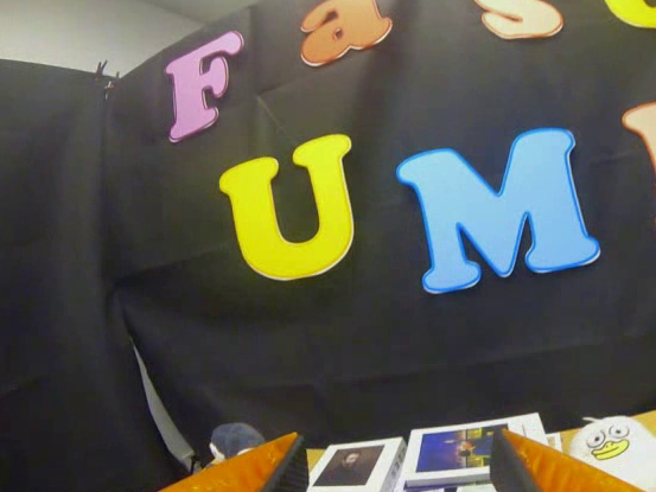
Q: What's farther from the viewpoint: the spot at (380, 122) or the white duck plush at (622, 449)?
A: spot at (380, 122)
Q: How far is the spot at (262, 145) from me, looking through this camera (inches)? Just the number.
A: 36.1
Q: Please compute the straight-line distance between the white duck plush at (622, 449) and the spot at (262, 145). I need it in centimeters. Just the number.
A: 97.7
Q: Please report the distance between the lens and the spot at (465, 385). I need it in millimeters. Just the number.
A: 708
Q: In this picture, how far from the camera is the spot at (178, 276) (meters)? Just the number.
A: 1.031
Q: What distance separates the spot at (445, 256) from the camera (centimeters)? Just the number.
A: 72.2
